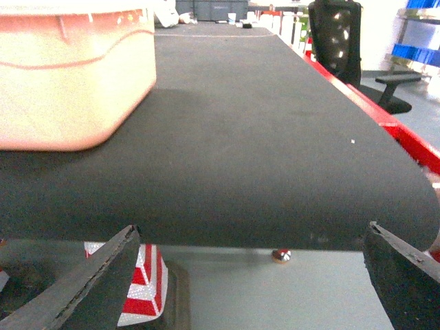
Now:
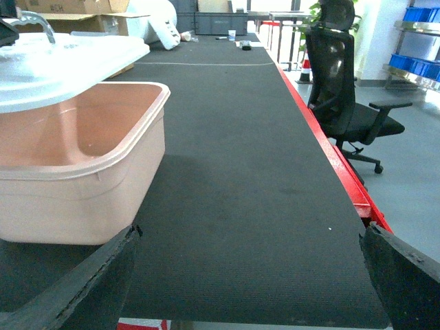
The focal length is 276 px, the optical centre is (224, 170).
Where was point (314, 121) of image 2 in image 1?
[323, 69]
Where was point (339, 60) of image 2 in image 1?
[345, 30]
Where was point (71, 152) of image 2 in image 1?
hidden
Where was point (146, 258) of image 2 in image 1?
[126, 165]
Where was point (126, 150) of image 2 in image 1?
[96, 0]
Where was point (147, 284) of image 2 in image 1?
[125, 189]
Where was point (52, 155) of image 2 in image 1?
hidden
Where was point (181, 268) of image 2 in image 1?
[170, 173]
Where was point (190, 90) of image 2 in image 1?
[187, 50]
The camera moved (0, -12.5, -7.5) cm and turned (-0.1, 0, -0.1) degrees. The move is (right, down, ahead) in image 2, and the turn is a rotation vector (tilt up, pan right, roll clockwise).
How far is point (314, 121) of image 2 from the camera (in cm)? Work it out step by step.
Match in image 1: (323, 69)
Lens distortion: small
With the camera's turn undone = (323, 69) rotated by (0.1, 0, 0.1) degrees = (323, 69)
Parallax in y = 69 - 121 = -52 px
Pixels from centre = 69 - 170 = -101 px
Depth = (focal length × move down - pixels from centre × move ahead) / parallax = (276 × (-12.5) - (-101) × (-7.5)) / (-52) = (-3450 - 757.5) / (-52) = -4207.5 / (-52) = 80.9 cm
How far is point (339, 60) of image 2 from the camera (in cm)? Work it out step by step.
Match in image 1: (345, 30)
Lens distortion: small
With the camera's turn undone = (345, 30) rotated by (0.1, 0, 0.1) degrees = (345, 30)
Parallax in y = 30 - 60 = -30 px
Pixels from centre = 30 - 170 = -140 px
Depth = (focal length × move down - pixels from centre × move ahead) / parallax = (276 × (-12.5) - (-140) × (-7.5)) / (-30) = (-3450 - 1050) / (-30) = -4500 / (-30) = 150.0 cm
